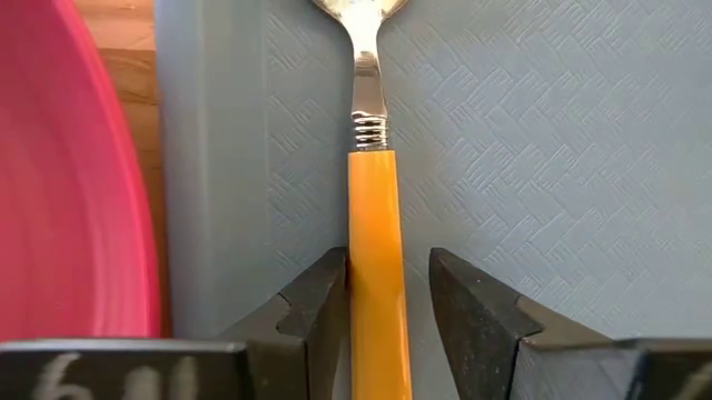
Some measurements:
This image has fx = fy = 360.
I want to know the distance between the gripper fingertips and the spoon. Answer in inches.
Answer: 0.8 inches
